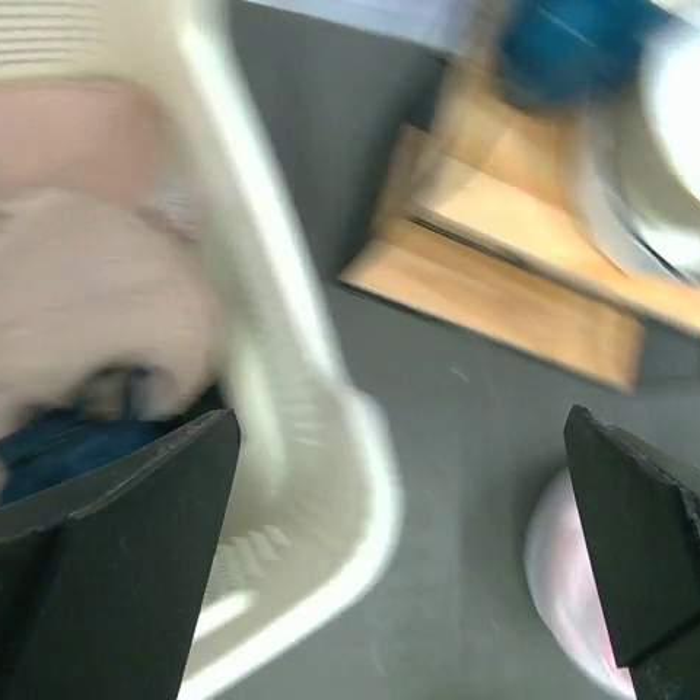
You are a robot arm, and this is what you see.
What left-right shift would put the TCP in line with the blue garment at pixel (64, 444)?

176 mm to the left

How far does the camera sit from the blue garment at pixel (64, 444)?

about 298 mm

